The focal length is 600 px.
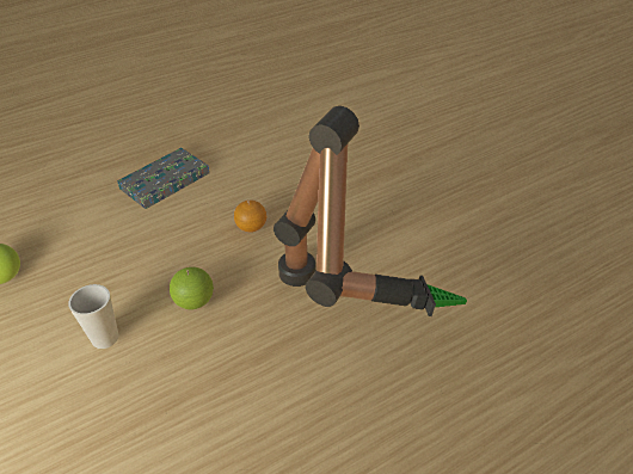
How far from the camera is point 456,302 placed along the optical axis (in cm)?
97.5

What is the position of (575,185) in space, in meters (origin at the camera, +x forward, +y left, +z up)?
(1.358, -0.581, 0.115)

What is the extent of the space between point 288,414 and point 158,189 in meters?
0.623

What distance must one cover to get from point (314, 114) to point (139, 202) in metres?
0.533

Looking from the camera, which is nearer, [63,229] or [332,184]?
[332,184]

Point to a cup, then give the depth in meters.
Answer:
(96, 321), 0.988 meters

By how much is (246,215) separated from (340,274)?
349 mm

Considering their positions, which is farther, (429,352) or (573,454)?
(429,352)

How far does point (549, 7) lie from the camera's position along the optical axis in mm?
2069

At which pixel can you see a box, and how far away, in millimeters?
(163, 177), 1361 millimeters

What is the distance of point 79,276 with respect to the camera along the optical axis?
1.175 meters

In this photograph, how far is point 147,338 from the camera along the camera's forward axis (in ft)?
3.484

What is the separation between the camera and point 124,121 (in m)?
1.584

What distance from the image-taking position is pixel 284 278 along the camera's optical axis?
113.8 cm

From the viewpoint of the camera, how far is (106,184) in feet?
4.550

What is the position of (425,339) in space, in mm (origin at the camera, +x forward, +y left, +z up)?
(1052, -190, -179)

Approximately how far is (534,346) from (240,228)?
0.604m

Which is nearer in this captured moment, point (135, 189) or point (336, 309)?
point (336, 309)

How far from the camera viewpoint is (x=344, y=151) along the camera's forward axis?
89.6cm
